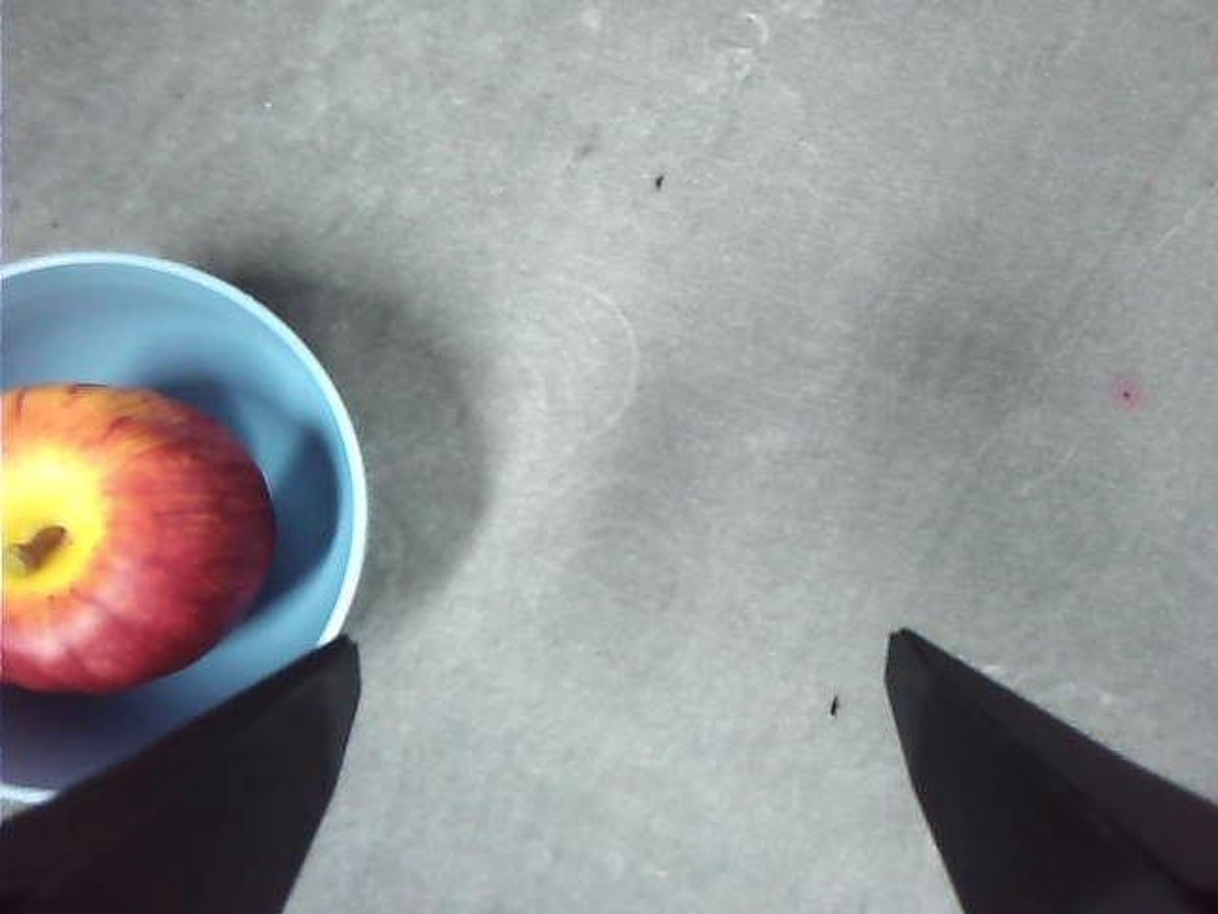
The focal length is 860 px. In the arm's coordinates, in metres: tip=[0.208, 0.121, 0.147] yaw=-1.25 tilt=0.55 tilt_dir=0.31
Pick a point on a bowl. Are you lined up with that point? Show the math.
Bowl: pixel (356, 499)
Where the gripper would land: (620, 633)
Offset right in the picture ≈ -0.059 m
Offset up in the picture ≈ 0.030 m
Picture right, in the arm's axes = (cos(yaw), sin(yaw)) = (cos(-1.25), sin(-1.25)) = (0.315, -0.949)
Picture up, in the arm's axes = (-sin(yaw), cos(yaw)) = (0.949, 0.315)
Move = offset right · picture right + offset up · picture up = -0.059 · (0.315, -0.949) + 0.030 · (0.949, 0.315) = (0.010, 0.065) m
Target = tip + move = (0.208, 0.121) + (0.010, 0.065) = (0.218, 0.186) m
Length of the move = √(0.010² + 0.065²) = 0.066 m
Lined up (within 0.02 m)? 0.066 ≥ 0.02, so no
